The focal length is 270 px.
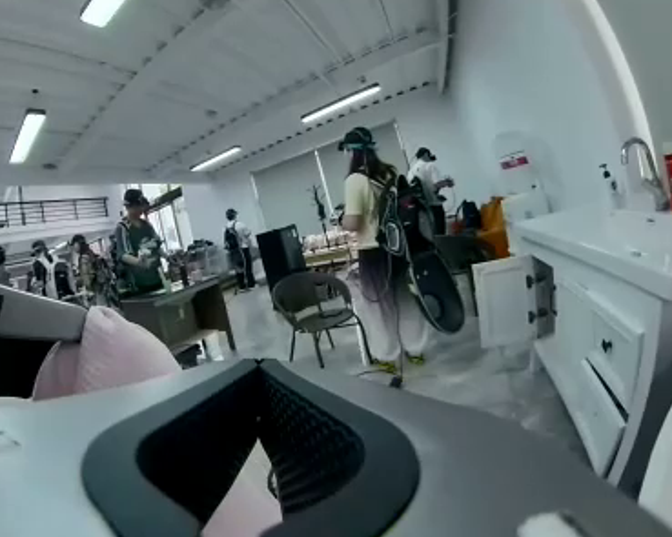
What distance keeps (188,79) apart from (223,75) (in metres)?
0.392

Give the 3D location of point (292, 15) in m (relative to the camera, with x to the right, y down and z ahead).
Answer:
(-0.262, -2.226, 1.809)

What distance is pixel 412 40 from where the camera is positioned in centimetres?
261.3

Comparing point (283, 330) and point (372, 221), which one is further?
point (283, 330)

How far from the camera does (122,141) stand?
9.147ft

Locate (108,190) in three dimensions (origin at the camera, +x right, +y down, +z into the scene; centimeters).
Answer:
(-387.7, -129.4, 351.9)

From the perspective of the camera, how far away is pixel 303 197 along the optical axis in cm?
418.9

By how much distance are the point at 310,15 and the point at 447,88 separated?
2896 millimetres

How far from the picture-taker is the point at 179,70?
1.967 metres

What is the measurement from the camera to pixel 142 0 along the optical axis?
102.7cm

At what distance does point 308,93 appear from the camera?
316.2cm

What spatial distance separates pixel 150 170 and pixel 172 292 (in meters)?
3.272

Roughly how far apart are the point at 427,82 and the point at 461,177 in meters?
1.657

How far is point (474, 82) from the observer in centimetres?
259.8

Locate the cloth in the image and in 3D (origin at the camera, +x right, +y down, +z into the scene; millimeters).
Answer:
[112, 352], at (-126, 54, 123)

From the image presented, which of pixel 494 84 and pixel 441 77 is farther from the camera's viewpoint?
pixel 441 77

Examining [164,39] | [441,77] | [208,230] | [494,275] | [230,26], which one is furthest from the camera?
[208,230]

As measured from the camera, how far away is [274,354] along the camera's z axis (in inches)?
90.91
